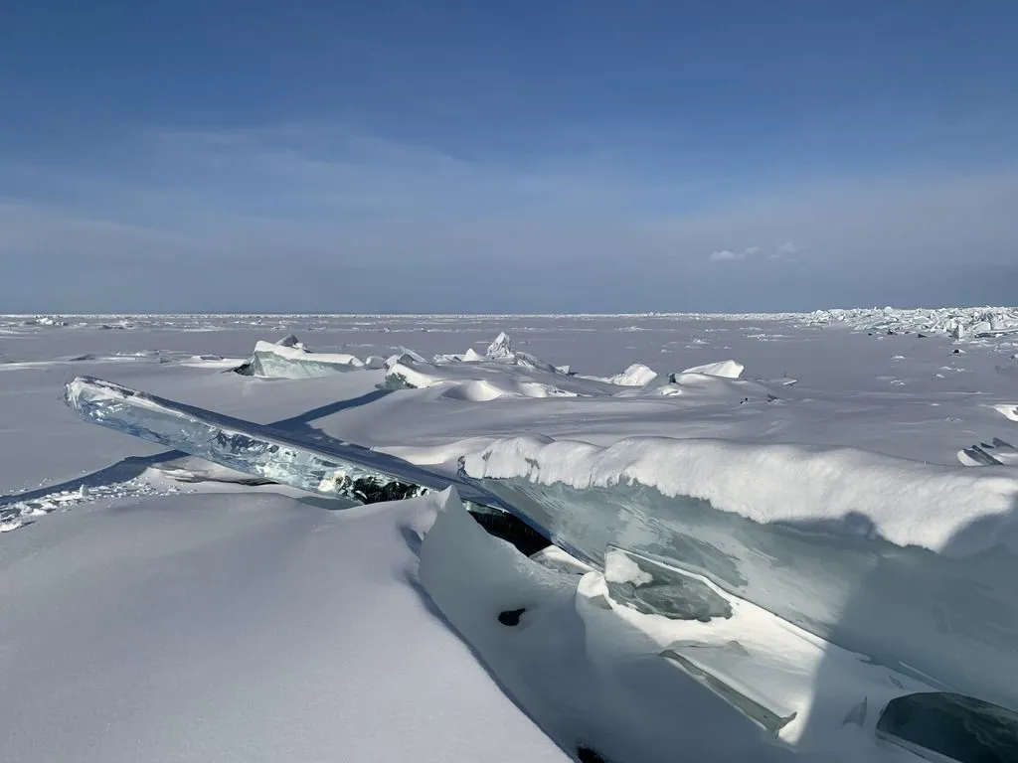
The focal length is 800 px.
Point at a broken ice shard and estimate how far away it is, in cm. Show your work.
Position in the image: (254, 447)
Edge pixels: (68, 394), (498, 505)
Size in pixels = √((498 - 68)² + (505 - 394)²) = 444 px
Physical size ≈ 210.0 cm
Depth = focal length · physical size / size in pixels = 800 · 210.0 / 444 = 378.4 cm
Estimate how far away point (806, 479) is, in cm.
240.5
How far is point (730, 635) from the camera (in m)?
2.699
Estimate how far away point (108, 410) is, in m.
4.113
